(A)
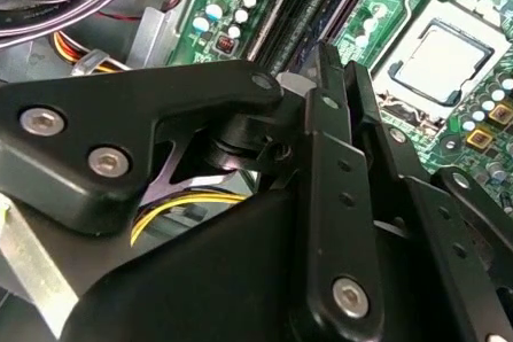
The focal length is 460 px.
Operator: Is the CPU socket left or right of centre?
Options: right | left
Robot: right
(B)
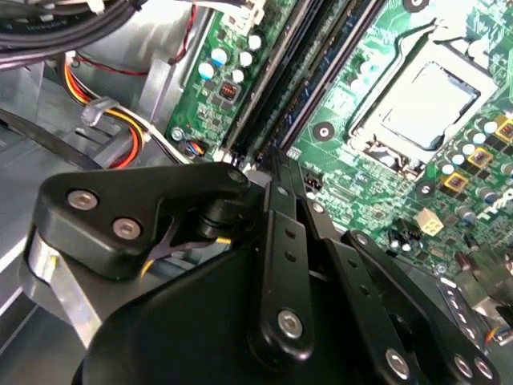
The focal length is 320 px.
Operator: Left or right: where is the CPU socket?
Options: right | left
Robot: right
